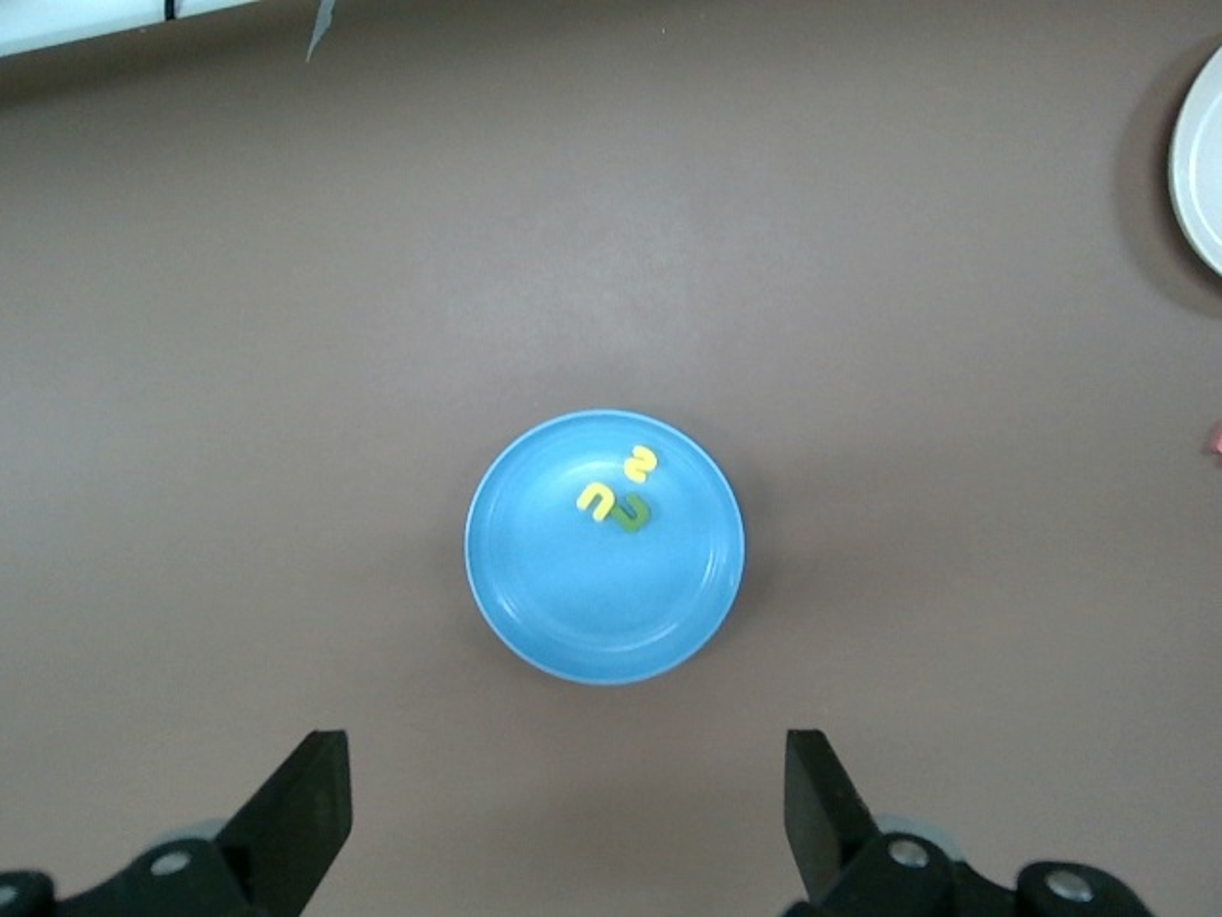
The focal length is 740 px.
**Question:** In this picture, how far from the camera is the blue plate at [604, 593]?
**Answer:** Close to 0.544 meters.

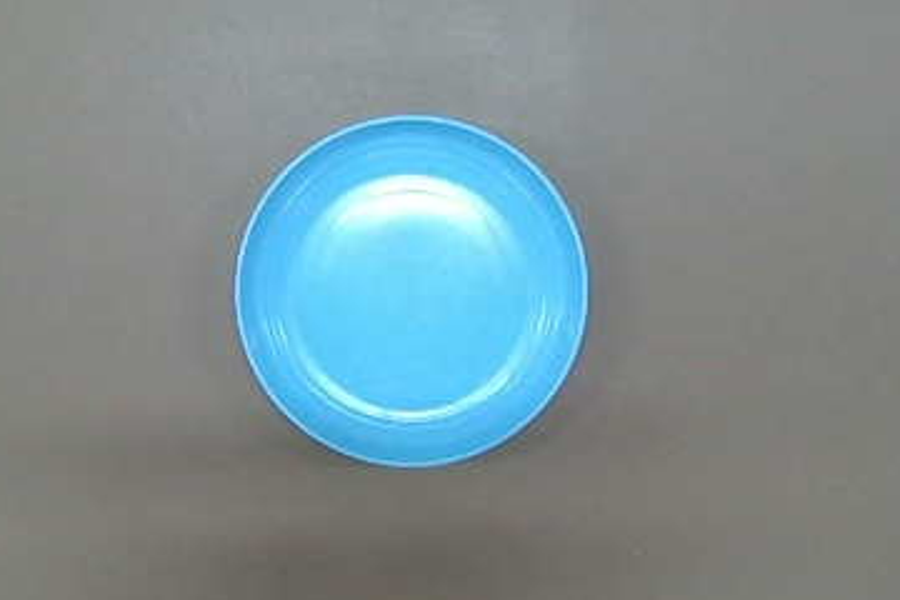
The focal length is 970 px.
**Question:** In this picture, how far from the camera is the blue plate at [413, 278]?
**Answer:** Close to 0.560 meters.

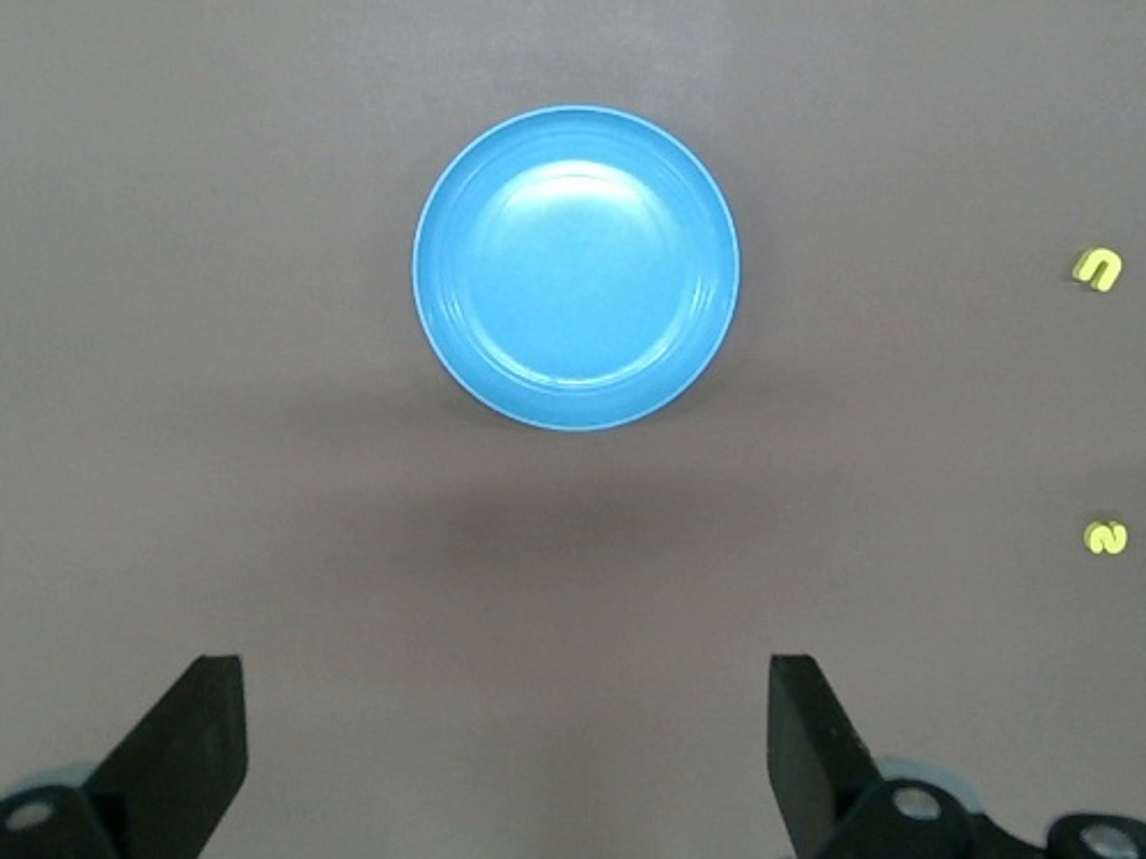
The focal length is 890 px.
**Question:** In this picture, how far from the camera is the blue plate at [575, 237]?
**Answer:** Close to 0.554 meters.

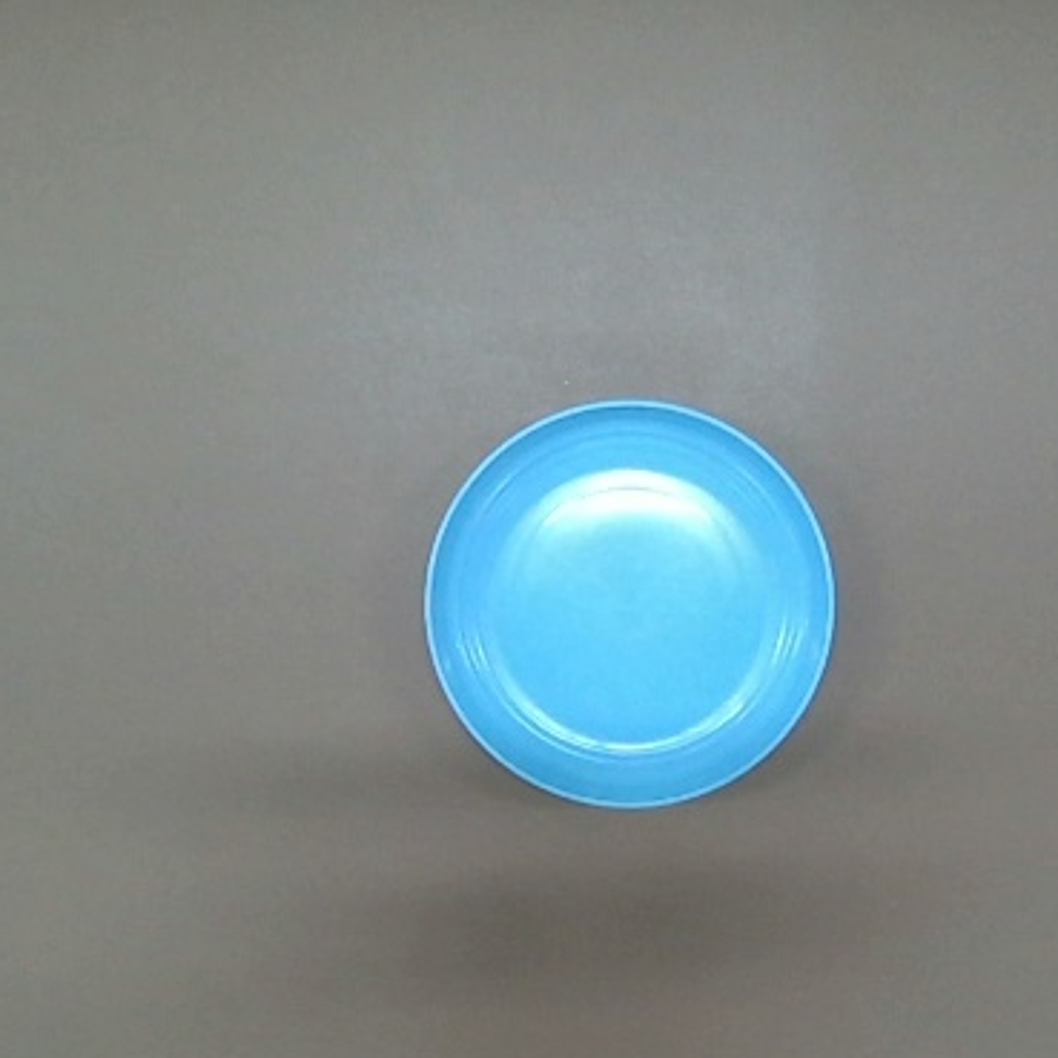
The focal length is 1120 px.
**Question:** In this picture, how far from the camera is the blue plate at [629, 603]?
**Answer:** Close to 0.555 meters.

